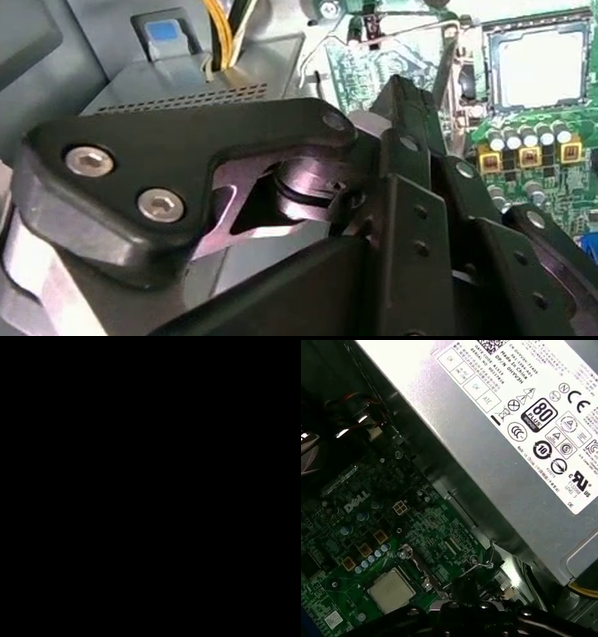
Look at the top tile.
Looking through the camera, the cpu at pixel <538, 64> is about 20 cm away.
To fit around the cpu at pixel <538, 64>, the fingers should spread 4 cm.
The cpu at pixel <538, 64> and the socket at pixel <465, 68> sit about 3 cm from each other.
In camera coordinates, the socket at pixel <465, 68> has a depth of 21 cm.
